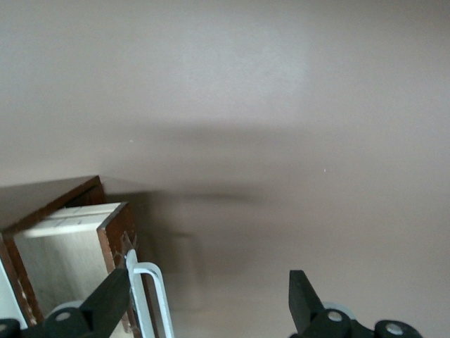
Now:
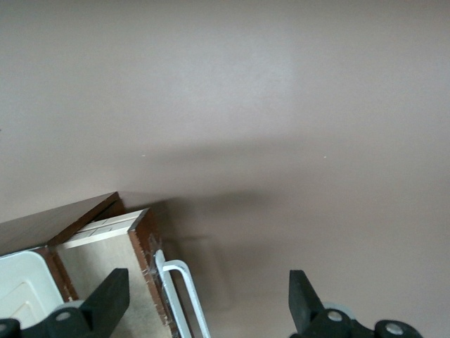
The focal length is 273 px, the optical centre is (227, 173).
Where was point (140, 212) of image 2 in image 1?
[116, 205]
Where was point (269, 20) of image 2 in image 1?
[289, 12]
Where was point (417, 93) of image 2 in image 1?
[433, 117]
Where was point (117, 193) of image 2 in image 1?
[98, 177]
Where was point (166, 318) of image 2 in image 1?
[129, 325]
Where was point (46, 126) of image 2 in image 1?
[26, 93]
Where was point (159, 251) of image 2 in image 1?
[132, 250]
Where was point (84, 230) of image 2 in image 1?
[52, 217]
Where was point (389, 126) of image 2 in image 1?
[398, 148]
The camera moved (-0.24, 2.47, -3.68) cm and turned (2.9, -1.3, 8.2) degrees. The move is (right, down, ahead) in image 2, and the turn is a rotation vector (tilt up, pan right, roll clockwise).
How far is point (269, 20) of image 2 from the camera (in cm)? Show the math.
In image 1: (289, 12)
Lens distortion: small
Without the rotation = (289, 12) rotated by (-2.9, 1.3, -8.2) degrees = (272, 22)
Parallax in x = 272 - 269 = 3 px, too small to triangulate
Estimated depth ≈ 44.6 cm
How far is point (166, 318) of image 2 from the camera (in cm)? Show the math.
In image 1: (129, 325)
Lens distortion: small
Without the rotation = (129, 325) rotated by (-2.9, 1.3, -8.2) degrees = (157, 355)
Parallax in y = 355 - 318 = 37 px
Pixels from centre = 355 - 173 = 182 px
Depth = (focal length × move down - pixels from centre × move ahead) / parallax = (273 × 2.47 - 182 × (-3.68)) / 37 = (674.31 - (-669.76)) / 37 = 1344.07 / 37 = 36.3 cm
